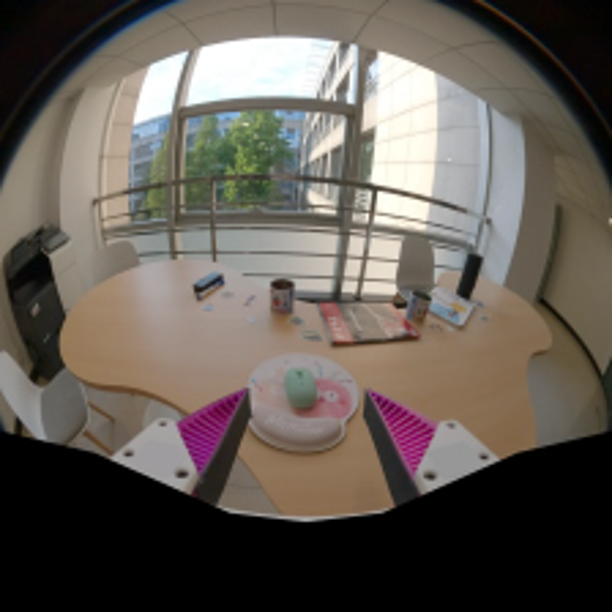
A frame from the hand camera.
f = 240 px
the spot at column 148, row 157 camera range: 4.8 feet.
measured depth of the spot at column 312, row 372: 1.7 feet.
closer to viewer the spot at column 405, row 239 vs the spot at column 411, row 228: The spot at column 405, row 239.
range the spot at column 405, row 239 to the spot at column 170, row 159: 6.6 feet.
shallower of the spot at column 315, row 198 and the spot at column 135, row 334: The spot at column 135, row 334.
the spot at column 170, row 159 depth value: 4.8 feet.
